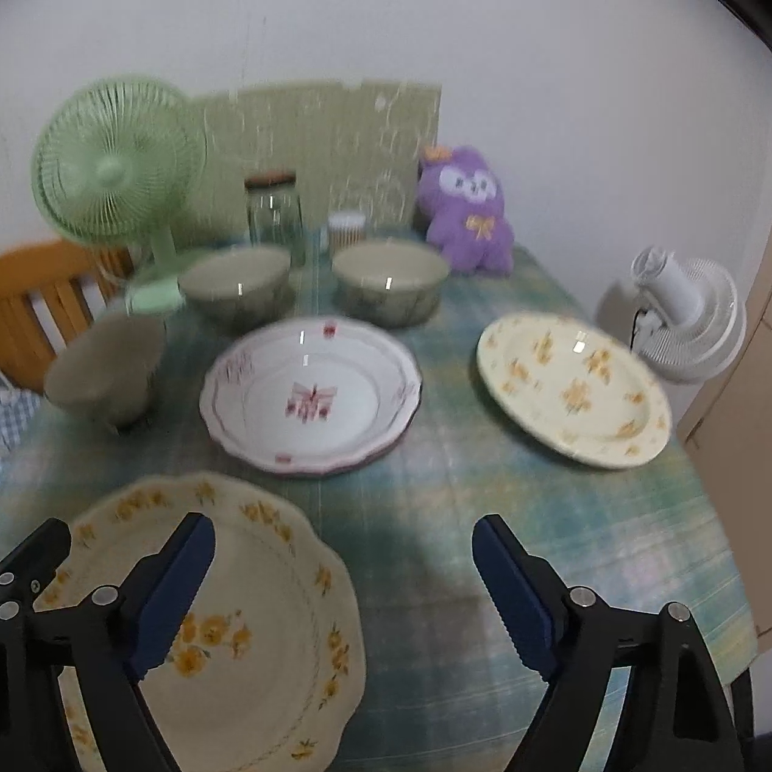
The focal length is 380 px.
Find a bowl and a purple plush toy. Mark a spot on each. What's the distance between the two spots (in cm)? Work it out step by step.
Bowl: at (381, 290), depth ≈ 32.5 cm
Purple plush toy: at (462, 199), depth ≈ 44.4 cm
Gap in the image plane ≈ 23.2 cm
Depth gap = 44.4 - 32.5 = 11.9 cm
Total distance = √(gap in the image plane² + depth gap²) = √(23.2² + 11.9²) = 26.1 cm
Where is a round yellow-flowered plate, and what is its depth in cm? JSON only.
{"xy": [566, 381], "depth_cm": 32.6}
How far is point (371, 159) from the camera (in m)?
0.495
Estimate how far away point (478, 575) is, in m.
0.213
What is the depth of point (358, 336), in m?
0.340
